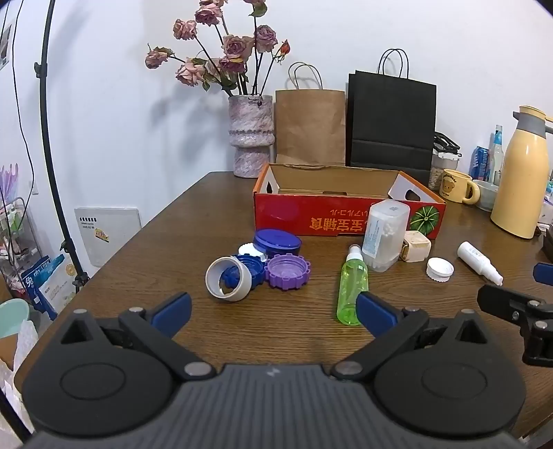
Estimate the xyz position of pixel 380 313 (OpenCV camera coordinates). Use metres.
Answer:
(0.048, 0.038, 0.106)

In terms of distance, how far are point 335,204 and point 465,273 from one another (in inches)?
9.16

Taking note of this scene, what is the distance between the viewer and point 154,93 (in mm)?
737

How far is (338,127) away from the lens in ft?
2.239

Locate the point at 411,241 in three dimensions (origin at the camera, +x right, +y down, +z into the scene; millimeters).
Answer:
(194, 16, 329)

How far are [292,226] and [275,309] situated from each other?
168mm

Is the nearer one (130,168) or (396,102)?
(396,102)

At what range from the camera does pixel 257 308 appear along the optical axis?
0.266 m

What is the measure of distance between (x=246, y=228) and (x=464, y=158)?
827 millimetres

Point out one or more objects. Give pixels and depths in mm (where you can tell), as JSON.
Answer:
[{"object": "clear cotton-swab box", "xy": [385, 235]}, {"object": "dark blue toothed cap", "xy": [251, 268]}, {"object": "wooden table", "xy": [194, 221], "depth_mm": 465}, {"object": "brown paper bag", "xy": [309, 128], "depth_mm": 694}, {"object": "white ring cap", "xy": [228, 279]}, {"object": "purple toothed cap", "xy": [288, 271], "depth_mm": 299}]

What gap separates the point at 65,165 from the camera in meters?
0.882

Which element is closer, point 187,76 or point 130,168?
point 187,76

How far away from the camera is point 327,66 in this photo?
0.659m

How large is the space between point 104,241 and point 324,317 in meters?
1.155

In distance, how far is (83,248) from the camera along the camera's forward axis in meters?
1.081

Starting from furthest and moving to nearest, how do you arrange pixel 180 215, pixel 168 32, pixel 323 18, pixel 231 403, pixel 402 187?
pixel 168 32, pixel 323 18, pixel 402 187, pixel 180 215, pixel 231 403

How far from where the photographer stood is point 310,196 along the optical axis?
37.6 centimetres

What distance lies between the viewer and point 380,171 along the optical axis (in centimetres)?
57.0
